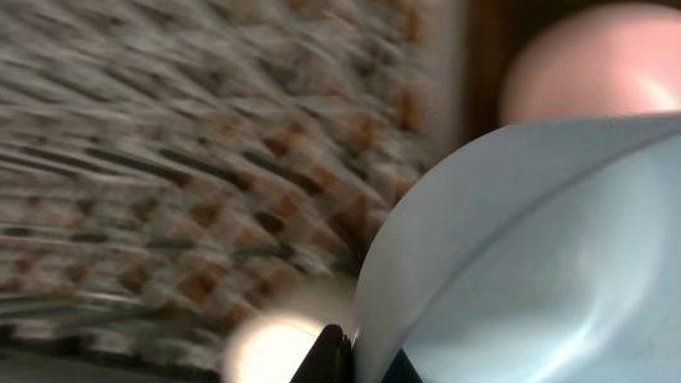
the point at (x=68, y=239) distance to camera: 32.4cm
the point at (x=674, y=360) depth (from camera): 12.2cm
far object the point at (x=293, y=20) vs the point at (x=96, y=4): the point at (x=96, y=4)
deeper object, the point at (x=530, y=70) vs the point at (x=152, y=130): the point at (x=152, y=130)
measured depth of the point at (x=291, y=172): 28.5cm
